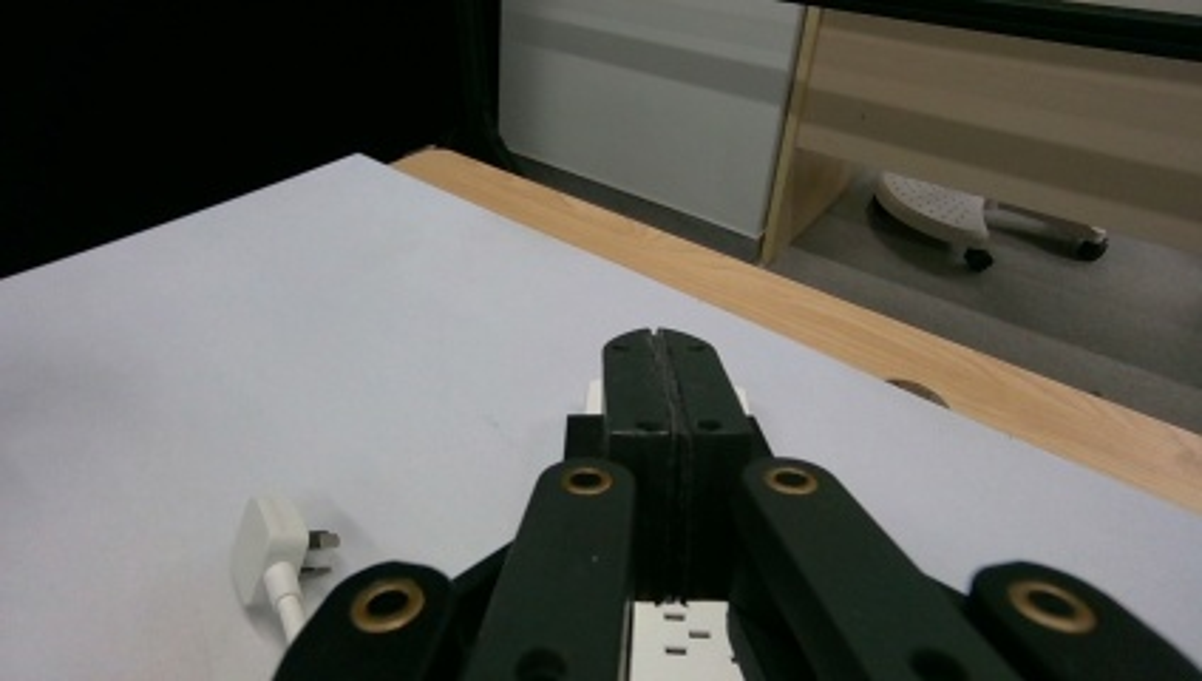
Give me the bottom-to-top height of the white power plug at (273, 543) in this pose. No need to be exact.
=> 4 cm
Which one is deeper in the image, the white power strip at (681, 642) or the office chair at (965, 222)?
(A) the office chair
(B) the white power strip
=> (A)
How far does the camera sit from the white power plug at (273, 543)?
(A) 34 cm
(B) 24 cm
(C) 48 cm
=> (B)
